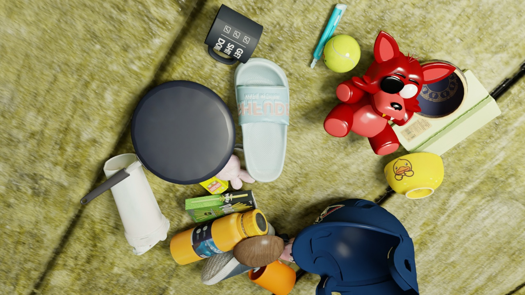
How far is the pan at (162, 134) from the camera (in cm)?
71.6
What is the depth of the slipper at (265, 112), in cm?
71.1
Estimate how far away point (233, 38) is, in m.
0.618
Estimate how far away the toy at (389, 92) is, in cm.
67.0
